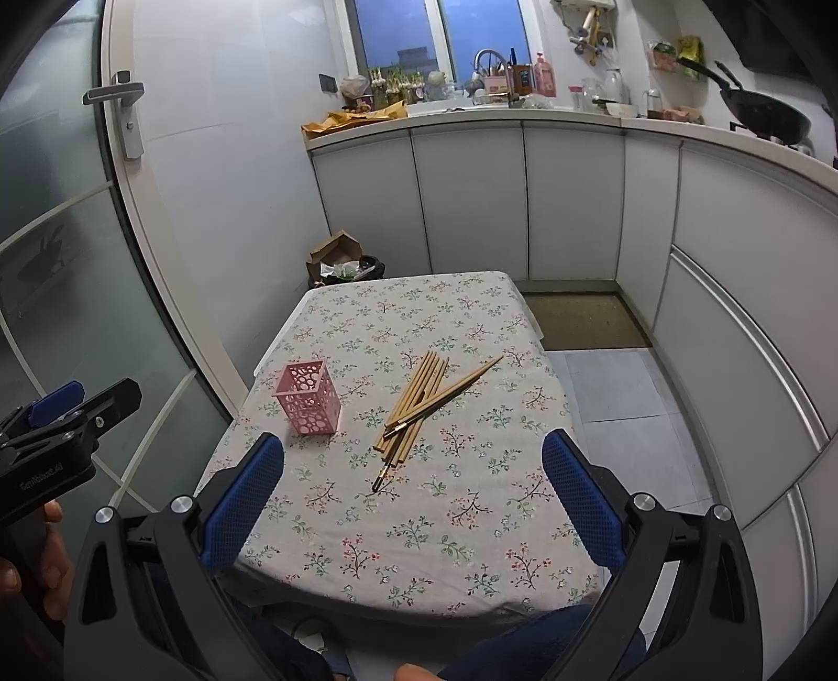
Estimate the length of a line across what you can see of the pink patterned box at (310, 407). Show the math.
Physical span ≈ 12.6 cm
Endpoints: (293, 362), (320, 434)
Span in pixels = √((320 - 293)² + (434 - 362)²) = 77 px
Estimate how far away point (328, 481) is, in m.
0.433
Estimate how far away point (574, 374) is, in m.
0.935
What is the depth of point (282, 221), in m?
0.944
